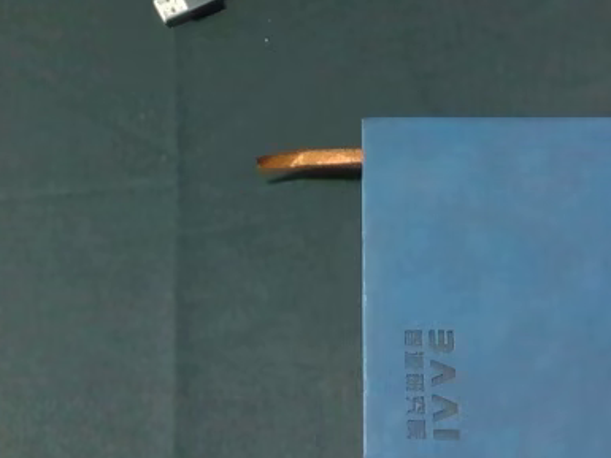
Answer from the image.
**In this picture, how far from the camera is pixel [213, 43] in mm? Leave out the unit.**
452

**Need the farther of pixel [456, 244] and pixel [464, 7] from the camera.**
pixel [464, 7]

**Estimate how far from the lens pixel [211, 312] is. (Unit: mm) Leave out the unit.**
381

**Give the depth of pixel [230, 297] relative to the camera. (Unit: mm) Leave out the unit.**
384

